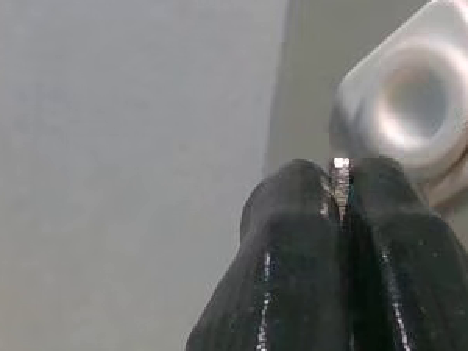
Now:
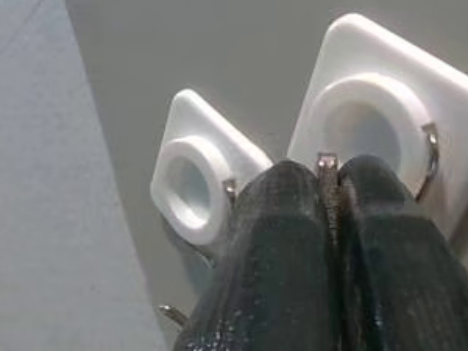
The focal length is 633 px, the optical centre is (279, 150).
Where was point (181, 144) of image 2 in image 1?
[435, 50]
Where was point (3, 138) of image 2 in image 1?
out of view
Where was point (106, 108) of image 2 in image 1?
out of view
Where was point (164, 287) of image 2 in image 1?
hidden
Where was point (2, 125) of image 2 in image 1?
out of view
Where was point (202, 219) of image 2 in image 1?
[411, 138]
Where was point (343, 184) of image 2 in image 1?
on the gripper
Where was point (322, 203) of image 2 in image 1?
on the gripper
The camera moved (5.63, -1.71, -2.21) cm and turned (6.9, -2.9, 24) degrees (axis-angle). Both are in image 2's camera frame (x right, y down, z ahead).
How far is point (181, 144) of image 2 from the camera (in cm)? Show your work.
In image 1: (435, 50)
Lens distortion: small
With the camera's turn undone = (435, 50) rotated by (-6.9, 2.9, -24) degrees = (427, 63)
Shift in x = 427 - 181 = 246 px
Pixels from centre = 427 - 279 = 148 px
Depth = (focal length · move right - pixels from centre · move ahead) / shift = (633 · 5.63 - 148 · (-2.21)) / 246 = (3563.79 - (-327.08)) / 246 = 3890.87 / 246 = 15.8 cm
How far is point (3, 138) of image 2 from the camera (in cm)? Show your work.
In image 1: out of view, so can't triangulate
Estimated depth ≈ 27.1 cm
